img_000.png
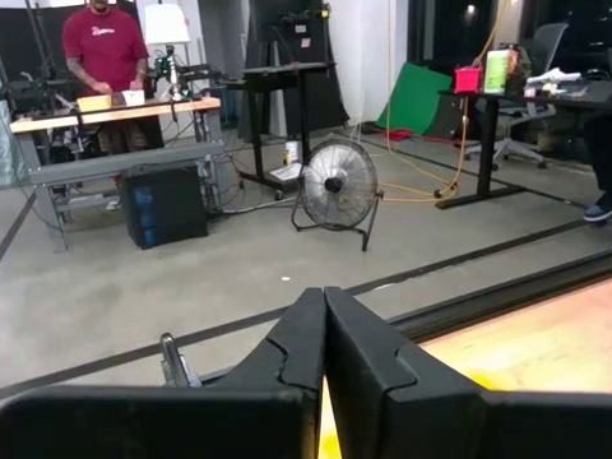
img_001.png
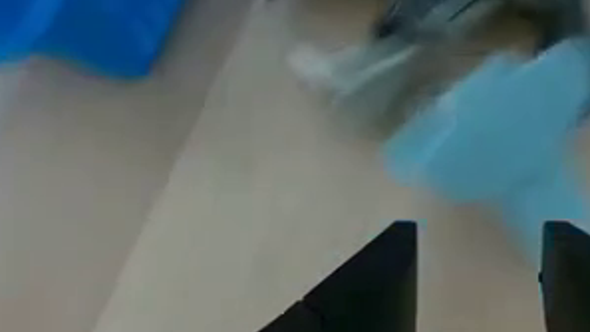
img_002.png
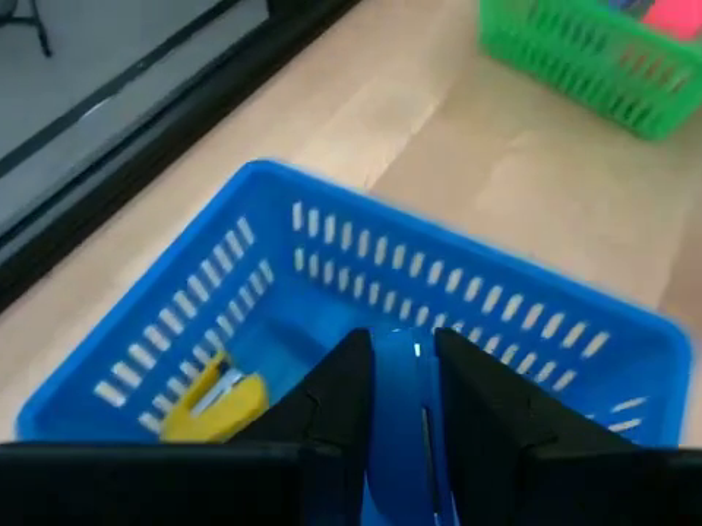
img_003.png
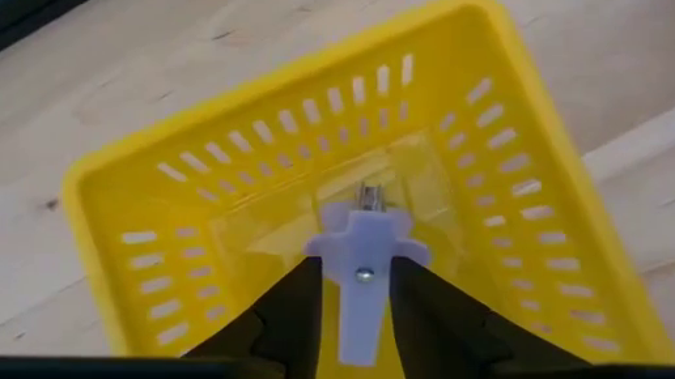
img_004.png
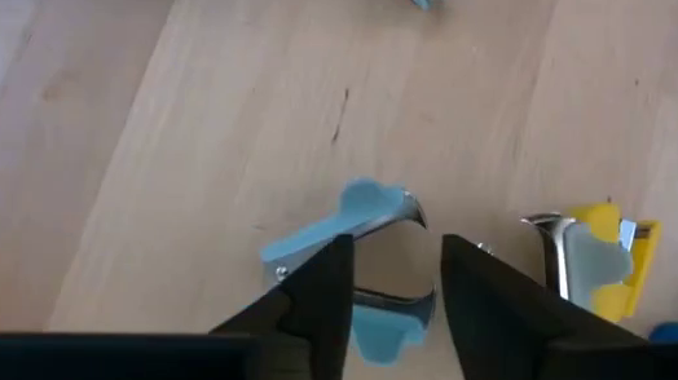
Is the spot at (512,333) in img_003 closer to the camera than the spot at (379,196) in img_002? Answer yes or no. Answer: Yes
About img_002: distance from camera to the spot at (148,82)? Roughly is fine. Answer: About 5ft
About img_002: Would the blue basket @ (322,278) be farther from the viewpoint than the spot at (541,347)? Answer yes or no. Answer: Yes
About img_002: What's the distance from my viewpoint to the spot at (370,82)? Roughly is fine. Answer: About 1ft
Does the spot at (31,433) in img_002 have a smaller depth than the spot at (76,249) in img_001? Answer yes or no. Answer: Yes
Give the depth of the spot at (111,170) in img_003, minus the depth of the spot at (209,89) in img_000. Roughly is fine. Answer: -9ft
